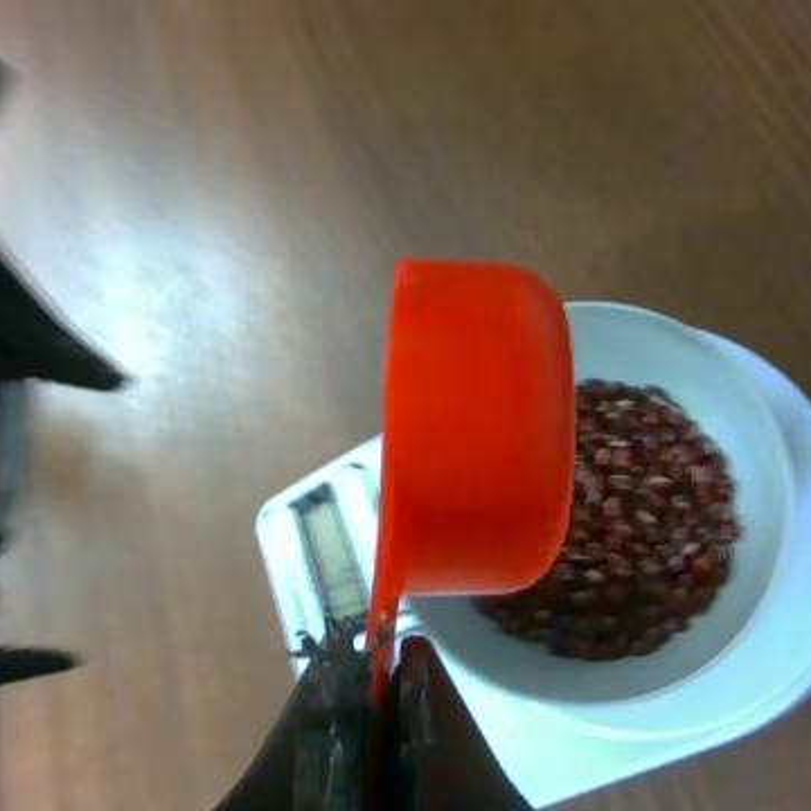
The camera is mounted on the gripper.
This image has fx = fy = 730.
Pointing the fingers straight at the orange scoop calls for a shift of 12 mm right and 22 mm up.
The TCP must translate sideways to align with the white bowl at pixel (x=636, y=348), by 80 mm right.
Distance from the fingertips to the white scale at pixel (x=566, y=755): 190 mm.
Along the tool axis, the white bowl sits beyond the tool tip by 155 mm.
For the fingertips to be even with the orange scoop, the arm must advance 10 mm.
